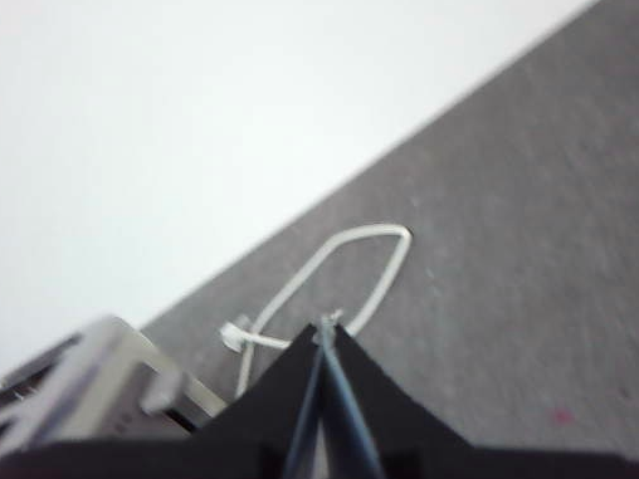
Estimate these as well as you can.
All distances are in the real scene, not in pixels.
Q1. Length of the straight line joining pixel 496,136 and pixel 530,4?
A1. About 20.3 centimetres.

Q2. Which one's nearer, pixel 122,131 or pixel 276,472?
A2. Pixel 276,472.

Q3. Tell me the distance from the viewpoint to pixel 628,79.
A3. About 51.0 centimetres.

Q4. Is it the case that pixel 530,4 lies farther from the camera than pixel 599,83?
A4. Yes.

